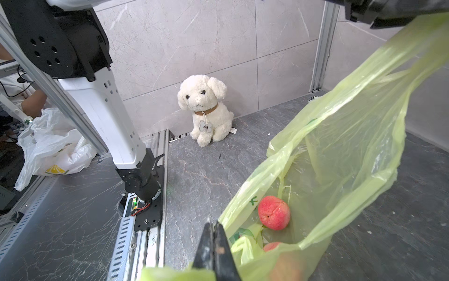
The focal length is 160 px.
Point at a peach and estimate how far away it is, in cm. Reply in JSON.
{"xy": [273, 210], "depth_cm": 31.4}
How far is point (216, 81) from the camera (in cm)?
49.5
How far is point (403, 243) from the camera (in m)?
0.279
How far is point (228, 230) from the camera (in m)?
0.151
